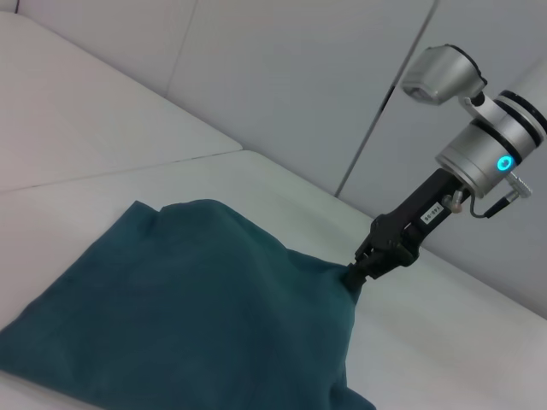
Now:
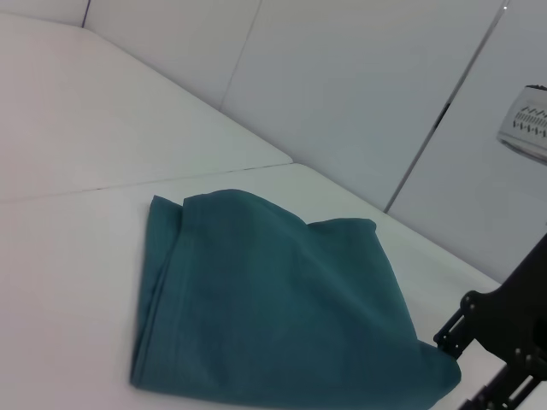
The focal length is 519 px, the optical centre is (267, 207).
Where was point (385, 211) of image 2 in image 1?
[336, 195]
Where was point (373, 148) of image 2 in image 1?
[321, 132]
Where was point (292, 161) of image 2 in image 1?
[242, 148]
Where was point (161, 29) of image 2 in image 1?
[100, 14]
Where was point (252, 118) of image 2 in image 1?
[200, 105]
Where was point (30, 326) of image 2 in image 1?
out of view
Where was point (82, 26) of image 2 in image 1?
[16, 12]
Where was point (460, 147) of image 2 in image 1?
[405, 129]
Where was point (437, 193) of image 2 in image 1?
[385, 175]
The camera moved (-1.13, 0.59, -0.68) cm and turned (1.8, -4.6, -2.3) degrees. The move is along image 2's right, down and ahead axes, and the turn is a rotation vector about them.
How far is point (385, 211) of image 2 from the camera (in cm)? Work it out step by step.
Same point in image 1: (336, 195)
Lens distortion: small
With the camera's turn undone = (336, 195) rotated by (-1.8, 4.6, 2.3) degrees = (379, 215)
Parallax in x = 379 - 385 = -6 px, too small to triangulate
Depth ≈ 86.6 cm
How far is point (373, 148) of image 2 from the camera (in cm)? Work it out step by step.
Same point in image 1: (321, 132)
Lens distortion: small
With the camera's turn undone = (321, 132) rotated by (-1.8, 4.6, 2.3) degrees = (366, 151)
Parallax in x = 366 - 373 = -7 px, too small to triangulate
Depth ≈ 86.5 cm
